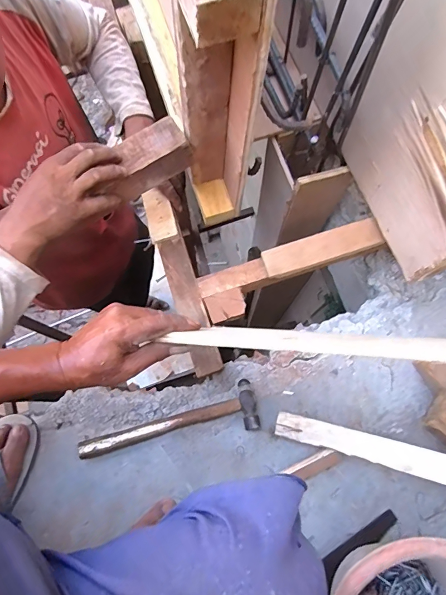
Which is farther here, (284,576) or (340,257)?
(340,257)

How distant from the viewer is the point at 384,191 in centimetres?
57.5

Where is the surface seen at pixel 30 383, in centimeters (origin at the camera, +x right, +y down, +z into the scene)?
(-19.3, 8.6, 38.0)

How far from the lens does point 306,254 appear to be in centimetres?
62.9

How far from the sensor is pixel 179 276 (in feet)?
2.139

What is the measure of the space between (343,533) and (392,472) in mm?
120

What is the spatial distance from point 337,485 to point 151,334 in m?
0.409

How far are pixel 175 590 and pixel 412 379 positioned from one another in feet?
1.653

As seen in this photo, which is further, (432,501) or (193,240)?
(193,240)

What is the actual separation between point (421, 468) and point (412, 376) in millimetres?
158

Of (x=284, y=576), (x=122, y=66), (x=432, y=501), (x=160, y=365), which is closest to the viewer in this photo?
(x=284, y=576)

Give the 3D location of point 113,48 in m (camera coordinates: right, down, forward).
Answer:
(-0.199, -0.452, 0.690)

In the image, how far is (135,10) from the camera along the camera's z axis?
0.750 metres

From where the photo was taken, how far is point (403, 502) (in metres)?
0.583

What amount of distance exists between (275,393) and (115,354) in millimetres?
333

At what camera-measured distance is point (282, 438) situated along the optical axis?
0.610 meters

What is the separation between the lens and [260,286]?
2.190 feet

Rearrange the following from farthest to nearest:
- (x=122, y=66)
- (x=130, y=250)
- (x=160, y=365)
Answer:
(x=160, y=365), (x=130, y=250), (x=122, y=66)

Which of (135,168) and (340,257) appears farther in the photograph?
(340,257)

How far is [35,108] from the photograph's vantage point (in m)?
0.598

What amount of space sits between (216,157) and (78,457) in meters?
0.525

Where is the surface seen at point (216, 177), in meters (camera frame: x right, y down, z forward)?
(-0.011, -0.204, 0.648)

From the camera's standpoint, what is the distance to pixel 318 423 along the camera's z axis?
0.575m
